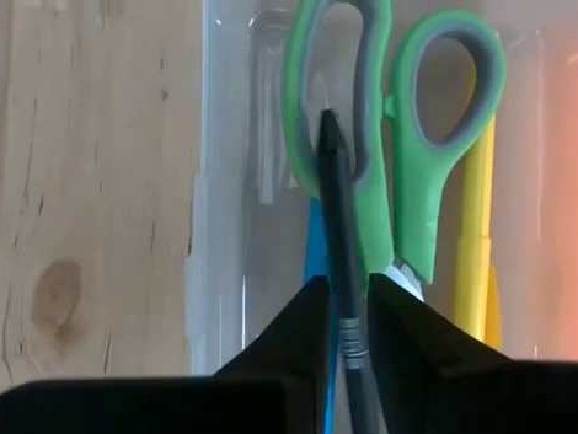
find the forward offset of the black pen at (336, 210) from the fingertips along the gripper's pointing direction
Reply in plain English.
Along where the gripper points, the separation between its tips and the black pen at (336, 210) is 1.1 cm.
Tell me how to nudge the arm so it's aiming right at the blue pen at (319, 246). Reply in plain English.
Before approaching the blue pen at (319, 246), the arm must first move 0.7 cm to the left and 0.5 cm up.
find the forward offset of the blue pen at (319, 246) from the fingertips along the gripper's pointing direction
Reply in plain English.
The along-axis distance from the fingertips to the blue pen at (319, 246) works out to 1.8 cm.
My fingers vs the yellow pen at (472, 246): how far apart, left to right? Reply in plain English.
The lateral move that lines the hand up with the yellow pen at (472, 246) is 4.7 cm to the right.
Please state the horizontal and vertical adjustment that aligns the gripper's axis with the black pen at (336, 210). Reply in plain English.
The sideways and vertical offset from the gripper's axis to the black pen at (336, 210) is 0.2 cm to the left and 1.9 cm up.
